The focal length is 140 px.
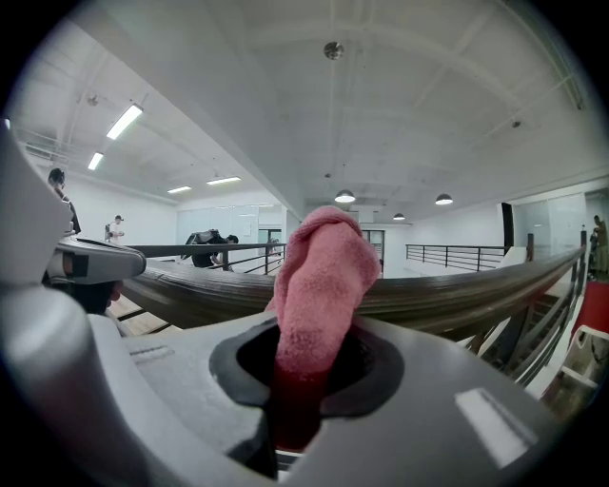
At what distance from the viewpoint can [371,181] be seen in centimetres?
482.7

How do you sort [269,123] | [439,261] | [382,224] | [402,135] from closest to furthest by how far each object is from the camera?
[269,123], [402,135], [439,261], [382,224]

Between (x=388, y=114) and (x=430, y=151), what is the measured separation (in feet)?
5.928

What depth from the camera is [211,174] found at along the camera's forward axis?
4395 millimetres

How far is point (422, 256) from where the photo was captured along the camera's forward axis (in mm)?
5382

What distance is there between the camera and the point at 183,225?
16.050ft

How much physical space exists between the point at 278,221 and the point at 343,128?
4.981 metres

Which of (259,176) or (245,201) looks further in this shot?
(245,201)

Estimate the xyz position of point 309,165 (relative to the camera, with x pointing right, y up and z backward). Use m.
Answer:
(0.022, 2.283, -4.145)

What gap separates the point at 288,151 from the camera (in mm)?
3349

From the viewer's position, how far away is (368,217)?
5.594 m

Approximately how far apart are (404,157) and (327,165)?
2.300m

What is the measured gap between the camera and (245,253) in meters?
4.645

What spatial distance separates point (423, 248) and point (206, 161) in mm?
9065

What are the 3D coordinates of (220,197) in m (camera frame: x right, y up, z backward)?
(-3.545, 1.659, -5.087)

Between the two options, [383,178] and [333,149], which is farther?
[383,178]

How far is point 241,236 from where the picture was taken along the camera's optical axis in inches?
182.72

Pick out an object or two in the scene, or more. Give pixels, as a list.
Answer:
- cloth (323, 276)
- handrail (458, 300)
